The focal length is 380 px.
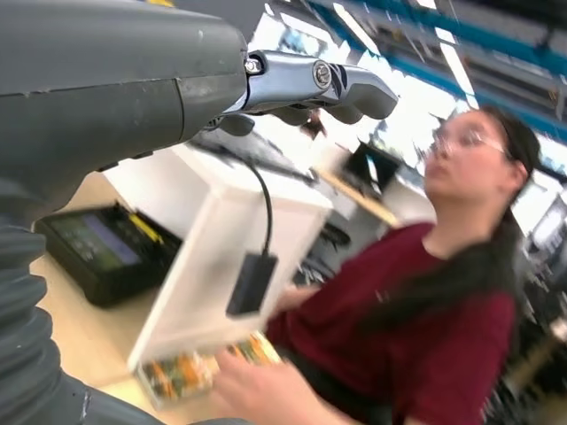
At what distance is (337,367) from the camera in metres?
0.694

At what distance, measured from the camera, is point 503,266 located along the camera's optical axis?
604 mm

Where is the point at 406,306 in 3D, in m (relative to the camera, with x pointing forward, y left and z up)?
(0.629, -0.205, -0.157)

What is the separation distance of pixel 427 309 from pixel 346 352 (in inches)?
6.89

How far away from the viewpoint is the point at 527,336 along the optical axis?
1.740 metres

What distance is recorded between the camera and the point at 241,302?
1.275 ft

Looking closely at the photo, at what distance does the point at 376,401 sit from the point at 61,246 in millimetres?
557

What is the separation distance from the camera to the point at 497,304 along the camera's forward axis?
569 mm

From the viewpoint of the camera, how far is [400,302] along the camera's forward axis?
0.635 meters

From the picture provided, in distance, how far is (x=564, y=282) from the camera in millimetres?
1633

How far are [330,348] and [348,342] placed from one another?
0.042 m

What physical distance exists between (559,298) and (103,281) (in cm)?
188.7

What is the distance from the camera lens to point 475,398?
1.655 ft

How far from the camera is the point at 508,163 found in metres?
0.641

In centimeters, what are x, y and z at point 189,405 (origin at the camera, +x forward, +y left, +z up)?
(42.0, 10.2, -21.1)

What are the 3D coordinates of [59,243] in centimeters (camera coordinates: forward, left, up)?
(52.3, 29.9, -4.2)

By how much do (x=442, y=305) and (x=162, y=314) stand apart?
0.427 m
